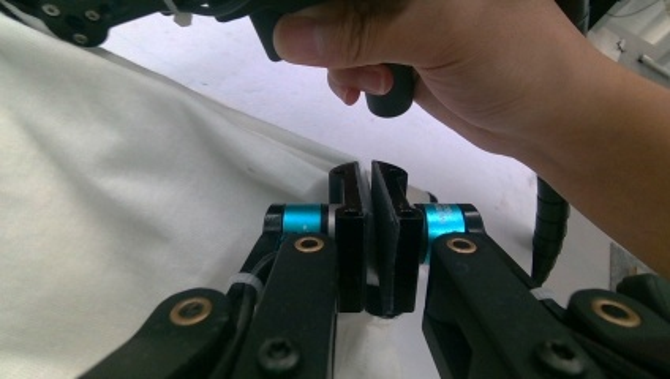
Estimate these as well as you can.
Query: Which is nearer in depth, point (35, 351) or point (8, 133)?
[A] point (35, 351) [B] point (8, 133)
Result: [A] point (35, 351)
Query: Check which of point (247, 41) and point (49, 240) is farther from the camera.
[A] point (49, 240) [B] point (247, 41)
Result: [B] point (247, 41)
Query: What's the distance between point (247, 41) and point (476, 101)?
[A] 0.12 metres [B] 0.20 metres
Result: [B] 0.20 metres
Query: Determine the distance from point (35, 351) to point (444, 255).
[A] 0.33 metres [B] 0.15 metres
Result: [B] 0.15 metres
